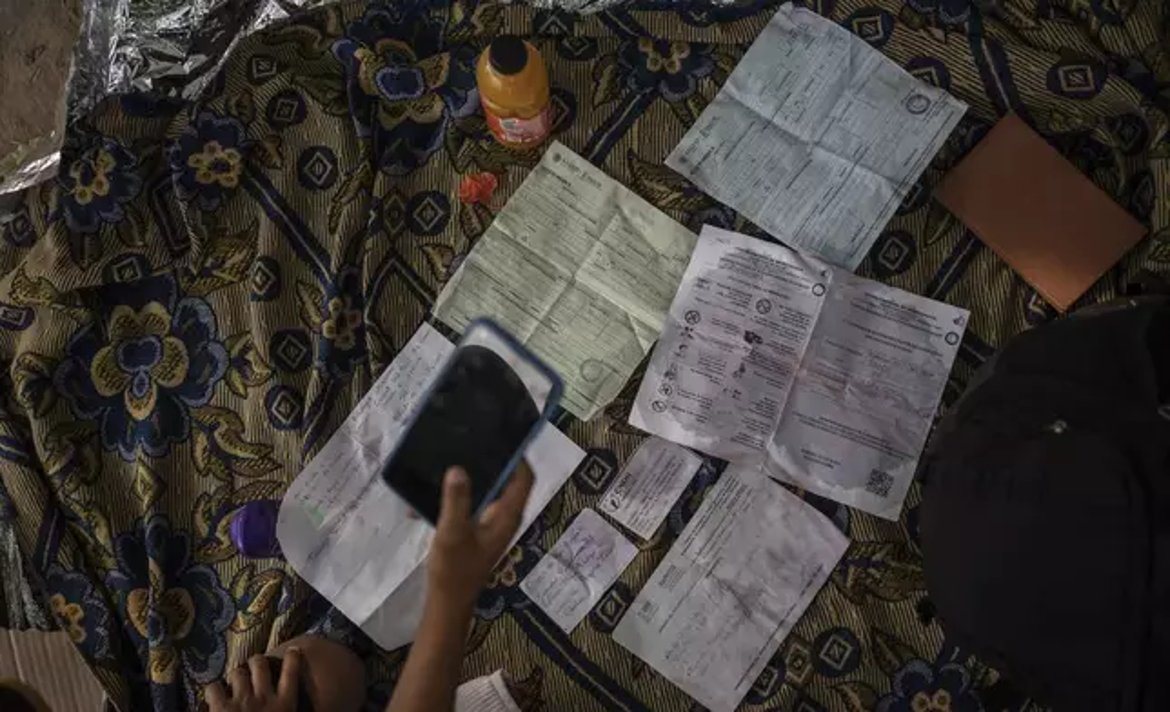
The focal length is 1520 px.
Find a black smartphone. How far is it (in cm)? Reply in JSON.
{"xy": [473, 420], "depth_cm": 132.4}
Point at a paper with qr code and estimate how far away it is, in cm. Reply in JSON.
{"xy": [798, 371], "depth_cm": 142.8}
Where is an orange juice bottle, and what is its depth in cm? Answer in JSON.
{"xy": [515, 91], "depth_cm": 139.1}
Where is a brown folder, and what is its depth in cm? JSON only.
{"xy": [1038, 213], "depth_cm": 141.0}
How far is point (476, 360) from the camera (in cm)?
135.8
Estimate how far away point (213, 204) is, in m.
1.49
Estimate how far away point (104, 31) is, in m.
1.48
